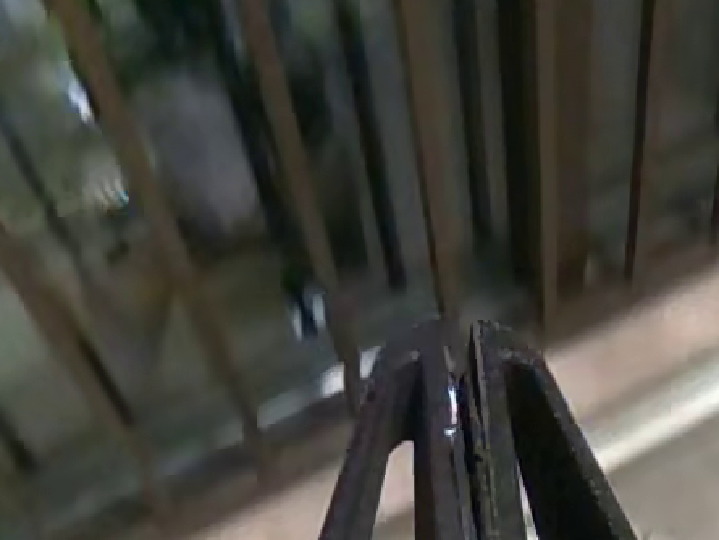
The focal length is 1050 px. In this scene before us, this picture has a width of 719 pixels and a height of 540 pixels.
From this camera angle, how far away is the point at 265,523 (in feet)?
3.965

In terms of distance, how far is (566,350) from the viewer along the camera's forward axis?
4.272ft

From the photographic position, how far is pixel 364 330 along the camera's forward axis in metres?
1.150

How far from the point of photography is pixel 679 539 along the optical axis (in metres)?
1.367
